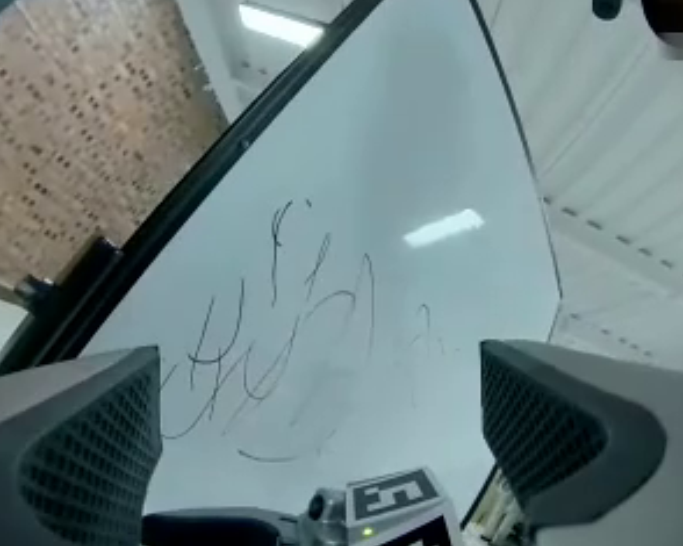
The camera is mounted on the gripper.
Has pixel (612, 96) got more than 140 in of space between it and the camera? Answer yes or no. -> No
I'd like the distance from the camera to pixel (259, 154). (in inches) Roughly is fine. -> 10
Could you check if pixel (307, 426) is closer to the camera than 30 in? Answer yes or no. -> Yes
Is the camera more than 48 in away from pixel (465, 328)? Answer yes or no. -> No
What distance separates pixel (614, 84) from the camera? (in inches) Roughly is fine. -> 54
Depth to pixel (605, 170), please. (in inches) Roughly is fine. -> 76
